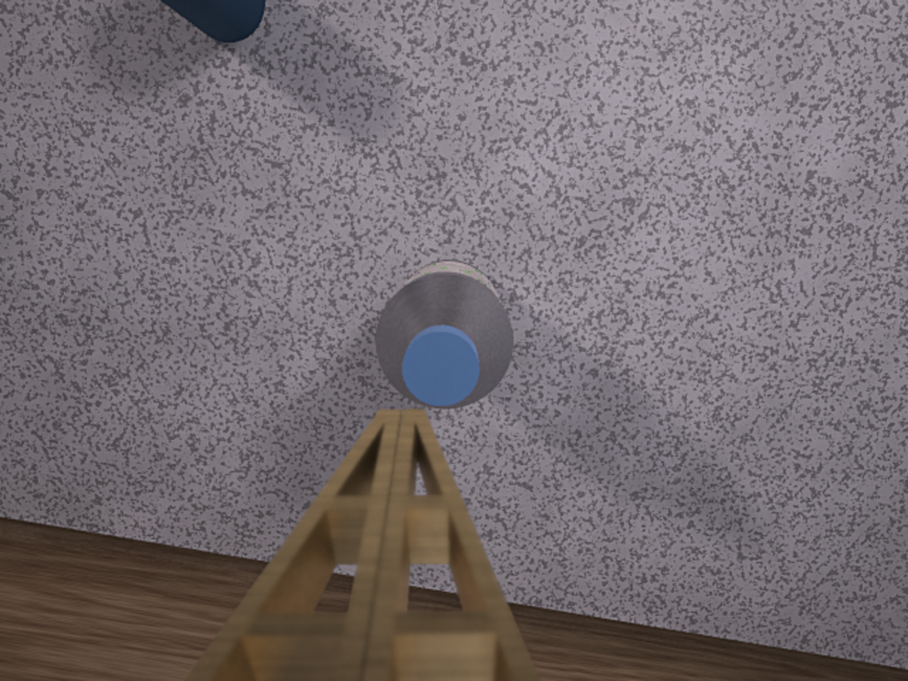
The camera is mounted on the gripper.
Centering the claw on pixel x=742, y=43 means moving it 18.2 cm to the right and 6.8 cm up.
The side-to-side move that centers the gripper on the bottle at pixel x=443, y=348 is 0.7 cm to the right.
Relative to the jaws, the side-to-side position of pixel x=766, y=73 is 19.9 cm to the right.
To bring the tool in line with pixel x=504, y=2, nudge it right.
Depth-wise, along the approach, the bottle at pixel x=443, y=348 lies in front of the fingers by 9.0 cm.
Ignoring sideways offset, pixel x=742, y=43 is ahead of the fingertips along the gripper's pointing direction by 27.0 cm.
